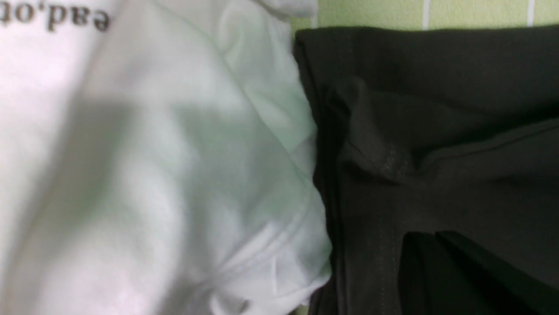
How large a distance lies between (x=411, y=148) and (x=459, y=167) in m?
0.020

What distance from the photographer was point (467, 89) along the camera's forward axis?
0.159 m

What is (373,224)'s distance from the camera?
154 mm

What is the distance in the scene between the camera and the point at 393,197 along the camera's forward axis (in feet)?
0.512

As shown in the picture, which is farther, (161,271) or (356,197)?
(356,197)

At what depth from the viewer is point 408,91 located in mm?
159

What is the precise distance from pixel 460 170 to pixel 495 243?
0.032m

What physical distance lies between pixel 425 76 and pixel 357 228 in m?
0.066

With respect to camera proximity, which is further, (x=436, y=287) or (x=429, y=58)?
(x=429, y=58)

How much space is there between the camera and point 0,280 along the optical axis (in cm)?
7.1

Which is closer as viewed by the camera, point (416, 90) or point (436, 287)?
point (436, 287)

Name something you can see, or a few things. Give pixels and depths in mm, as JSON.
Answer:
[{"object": "black fabric", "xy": [459, 175], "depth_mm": 156}]

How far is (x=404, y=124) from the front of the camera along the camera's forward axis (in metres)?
0.155

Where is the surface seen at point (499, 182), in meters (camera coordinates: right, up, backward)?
(0.091, -0.008, -0.166)

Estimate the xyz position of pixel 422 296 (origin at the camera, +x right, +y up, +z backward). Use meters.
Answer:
(0.035, -0.033, -0.097)

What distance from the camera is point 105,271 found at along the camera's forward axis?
7.7 cm

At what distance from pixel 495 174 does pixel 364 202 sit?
0.053 meters

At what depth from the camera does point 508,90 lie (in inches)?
6.22
